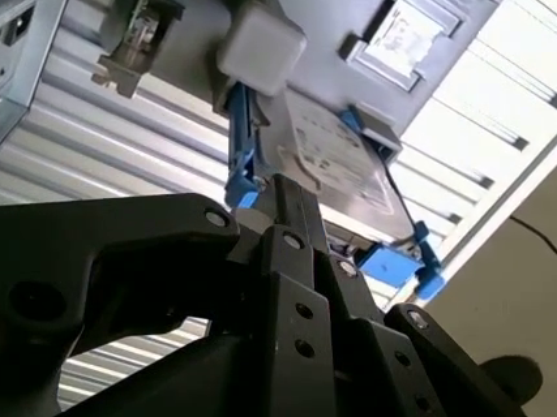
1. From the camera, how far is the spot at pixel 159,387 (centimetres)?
7.0 centimetres, roughly.
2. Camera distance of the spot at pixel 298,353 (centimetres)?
Its depth is about 7.9 centimetres.
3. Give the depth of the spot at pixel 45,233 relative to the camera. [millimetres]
It's about 81 millimetres away.
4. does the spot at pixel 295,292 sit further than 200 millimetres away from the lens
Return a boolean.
false
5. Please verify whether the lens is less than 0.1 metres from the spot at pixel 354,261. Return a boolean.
false
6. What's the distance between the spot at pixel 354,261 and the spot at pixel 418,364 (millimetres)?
Looks like 163 millimetres.
